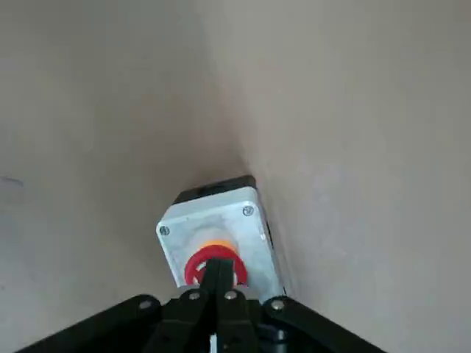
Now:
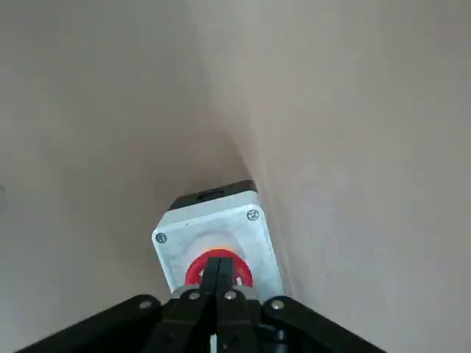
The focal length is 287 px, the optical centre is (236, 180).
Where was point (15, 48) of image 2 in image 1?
[27, 50]
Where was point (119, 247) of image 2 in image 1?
[128, 236]
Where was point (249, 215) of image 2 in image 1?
[244, 210]
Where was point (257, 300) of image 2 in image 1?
on the gripper
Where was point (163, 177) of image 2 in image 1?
[167, 171]
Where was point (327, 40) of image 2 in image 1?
[324, 39]
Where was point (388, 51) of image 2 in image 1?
[385, 50]
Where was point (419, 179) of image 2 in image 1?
[413, 174]
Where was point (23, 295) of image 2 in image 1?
[43, 277]
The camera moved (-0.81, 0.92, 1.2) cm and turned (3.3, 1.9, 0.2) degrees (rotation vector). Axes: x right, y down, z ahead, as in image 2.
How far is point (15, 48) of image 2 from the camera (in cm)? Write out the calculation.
Match in image 1: (27, 50)
Lens distortion: small
Without the rotation = (27, 50) rotated by (-3.3, -1.9, -0.2) degrees = (17, 67)
Shift in y = 67 - 48 = 19 px
Pixels from centre = 67 - 180 = -113 px
Depth = (focal length * move down - pixels from centre * move ahead) / shift = (287 * 0.92 - (-113) * 1.2) / 19 = (264.04 - (-135.6)) / 19 = 399.64 / 19 = 21.0 cm
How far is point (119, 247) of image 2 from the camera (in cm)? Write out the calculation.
Match in image 1: (128, 236)
Lens distortion: small
Without the rotation = (128, 236) rotated by (-3.3, -1.9, -0.2) degrees = (116, 255)
Shift in y = 255 - 247 = 8 px, too small to triangulate
Depth by eye: about 24.7 cm
